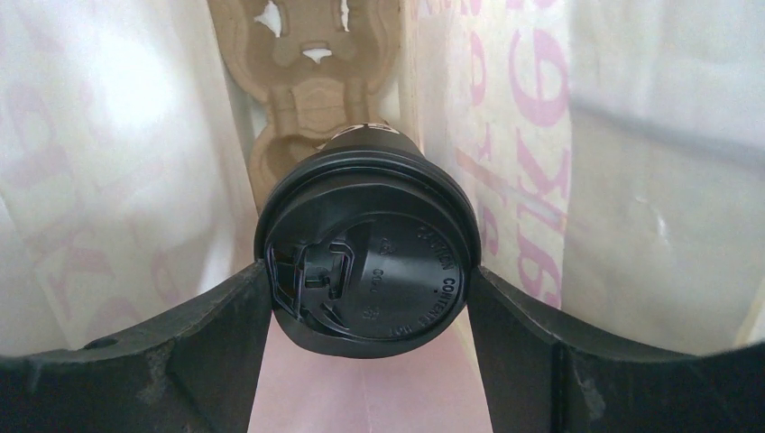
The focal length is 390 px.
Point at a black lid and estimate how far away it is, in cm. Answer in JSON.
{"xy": [367, 247], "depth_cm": 13.4}
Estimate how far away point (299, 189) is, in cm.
13.4
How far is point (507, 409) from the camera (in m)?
0.10
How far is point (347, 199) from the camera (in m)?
0.13
